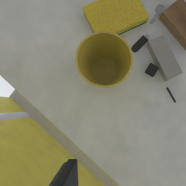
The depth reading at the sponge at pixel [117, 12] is 0.387m.
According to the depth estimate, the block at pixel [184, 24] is 0.373m from the camera.
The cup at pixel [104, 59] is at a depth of 0.403m.
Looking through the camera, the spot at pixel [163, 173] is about 0.385m away.
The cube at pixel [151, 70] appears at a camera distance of 0.382m.
